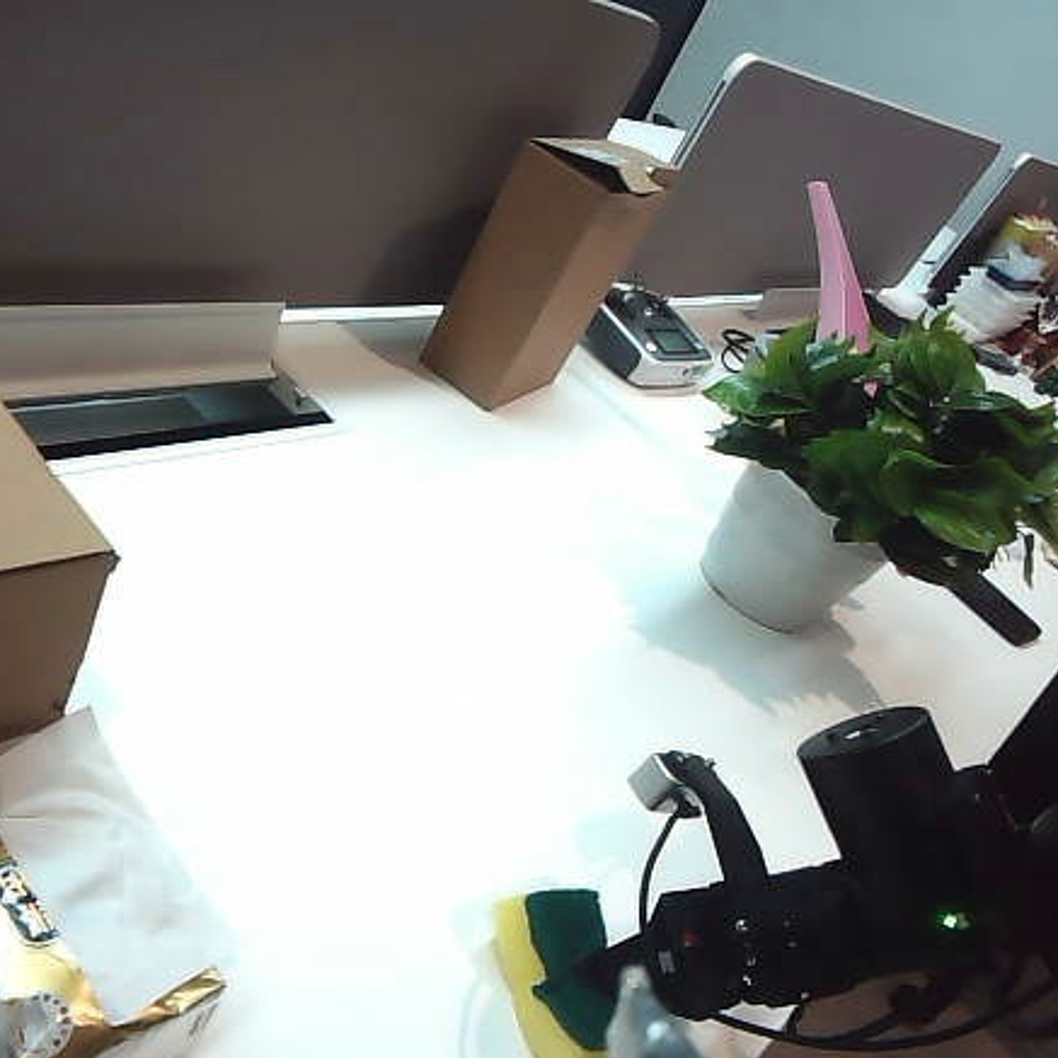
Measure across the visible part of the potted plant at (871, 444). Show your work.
Actual size: about 20.2 cm
Endpoints: (845, 339), (903, 571)
Size in the image = sqrt((903 - 845)^2 + (571 - 339)^2) = 239 px
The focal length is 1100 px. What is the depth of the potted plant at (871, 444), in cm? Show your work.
Distance = focal length * actual size / size in the image = 1100 * 20.2 / 239 = 93.0 cm
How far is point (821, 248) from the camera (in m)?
1.09
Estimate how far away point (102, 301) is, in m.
0.86
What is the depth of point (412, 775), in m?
0.67
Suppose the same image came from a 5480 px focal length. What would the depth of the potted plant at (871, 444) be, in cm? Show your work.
Distance = focal length * actual size / size in the image = 5480 * 20.2 / 239 = 463.2 cm
